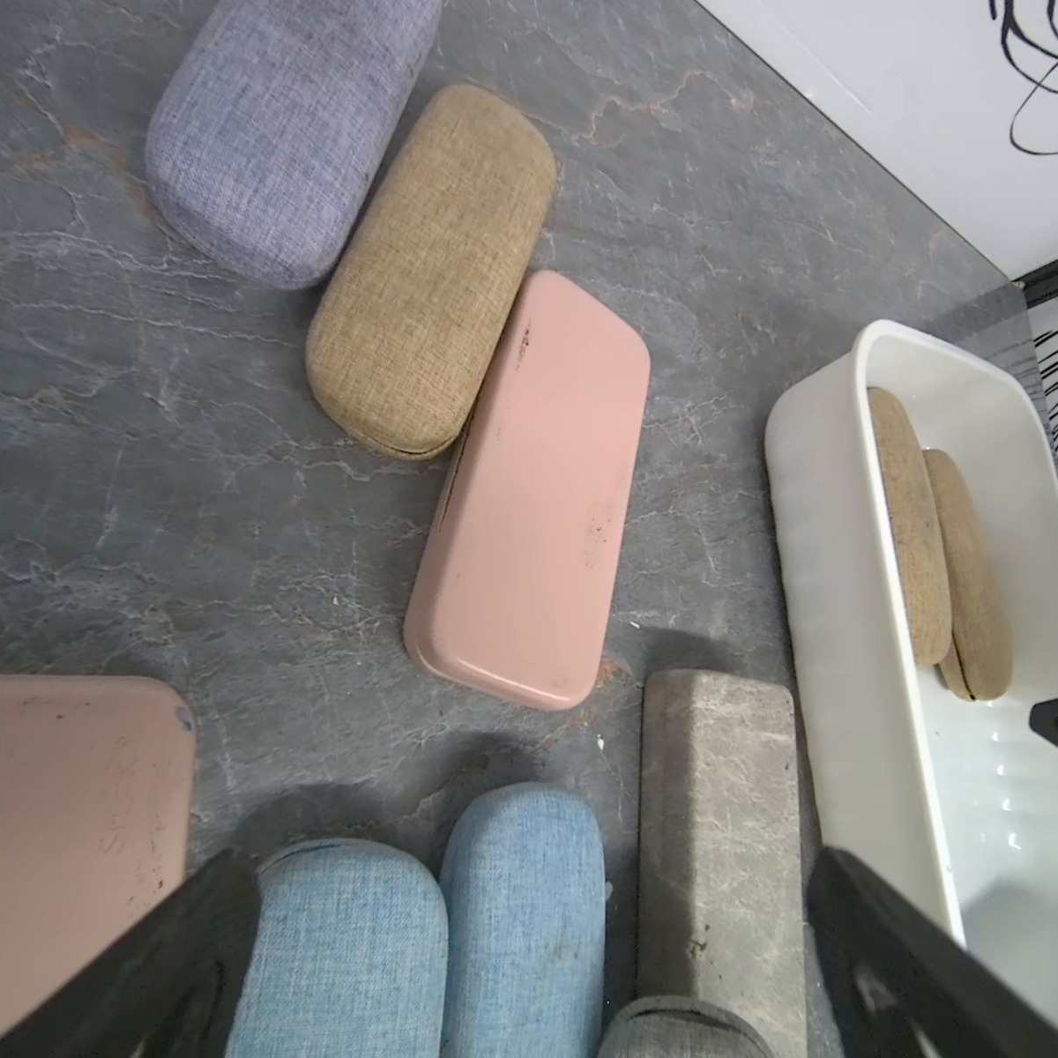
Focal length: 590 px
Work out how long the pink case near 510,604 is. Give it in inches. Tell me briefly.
It comes to about 6.3 in.
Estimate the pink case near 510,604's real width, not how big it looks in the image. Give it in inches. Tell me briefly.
It's about 2.8 in across.
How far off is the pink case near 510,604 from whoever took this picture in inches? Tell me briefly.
8.1 in or so.
